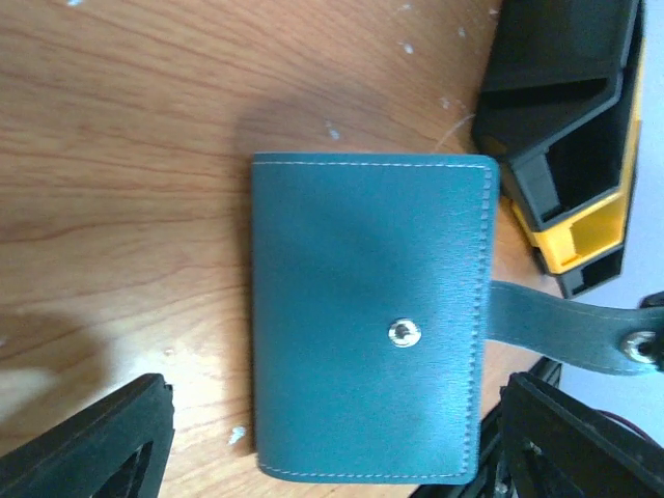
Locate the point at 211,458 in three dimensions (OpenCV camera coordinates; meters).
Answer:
(-0.037, 0.066, 0.128)

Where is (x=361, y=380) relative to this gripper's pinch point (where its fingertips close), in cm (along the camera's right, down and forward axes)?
(0.9, 0.4, 2.7)

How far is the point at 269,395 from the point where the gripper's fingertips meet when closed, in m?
0.039

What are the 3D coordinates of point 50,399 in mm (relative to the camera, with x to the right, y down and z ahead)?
(-62, 34, 90)

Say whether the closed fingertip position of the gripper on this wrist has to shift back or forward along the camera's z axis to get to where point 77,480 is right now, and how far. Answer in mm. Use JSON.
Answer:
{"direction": "back", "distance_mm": 28}

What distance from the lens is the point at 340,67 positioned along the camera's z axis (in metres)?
0.156

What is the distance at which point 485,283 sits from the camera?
0.117m

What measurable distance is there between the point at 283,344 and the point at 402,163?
6.3cm

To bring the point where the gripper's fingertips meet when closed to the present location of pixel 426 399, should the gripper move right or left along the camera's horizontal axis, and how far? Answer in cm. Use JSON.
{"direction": "right", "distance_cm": 2.9}

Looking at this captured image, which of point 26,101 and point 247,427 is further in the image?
point 247,427

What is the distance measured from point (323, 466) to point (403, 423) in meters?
0.029

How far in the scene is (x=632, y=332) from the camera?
0.107 meters

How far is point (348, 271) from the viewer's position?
11.6cm

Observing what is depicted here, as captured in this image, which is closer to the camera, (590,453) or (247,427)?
(590,453)

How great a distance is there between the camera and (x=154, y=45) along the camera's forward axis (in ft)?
0.325

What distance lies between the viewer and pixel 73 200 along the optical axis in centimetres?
8.9

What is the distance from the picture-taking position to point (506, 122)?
9.79 inches

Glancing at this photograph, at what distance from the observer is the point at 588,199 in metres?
0.304

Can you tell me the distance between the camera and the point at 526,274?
17.31 inches

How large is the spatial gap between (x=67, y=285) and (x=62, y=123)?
3.5 centimetres

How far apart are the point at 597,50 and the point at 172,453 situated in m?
0.283

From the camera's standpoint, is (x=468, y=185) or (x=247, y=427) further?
(x=247, y=427)

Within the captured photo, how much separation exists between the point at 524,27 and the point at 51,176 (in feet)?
0.963

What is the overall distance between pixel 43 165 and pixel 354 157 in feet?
0.238

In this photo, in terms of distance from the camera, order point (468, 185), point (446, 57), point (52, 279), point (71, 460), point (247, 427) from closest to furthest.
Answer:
1. point (71, 460)
2. point (52, 279)
3. point (468, 185)
4. point (247, 427)
5. point (446, 57)

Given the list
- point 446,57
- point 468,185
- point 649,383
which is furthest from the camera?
point 649,383

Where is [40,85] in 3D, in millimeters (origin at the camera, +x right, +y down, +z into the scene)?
(-59, -34, 82)
